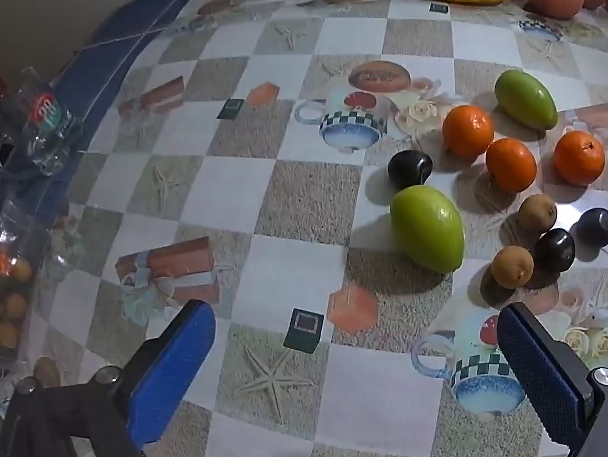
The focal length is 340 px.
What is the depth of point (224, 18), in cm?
36.2
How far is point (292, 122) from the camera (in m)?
0.265
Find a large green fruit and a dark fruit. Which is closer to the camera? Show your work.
Large green fruit: at (425, 221), depth ~ 17.9 cm
Dark fruit: at (410, 168), depth ~ 21.1 cm
Comparison: 17.9 < 21.1
Closer: large green fruit
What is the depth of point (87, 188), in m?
0.266
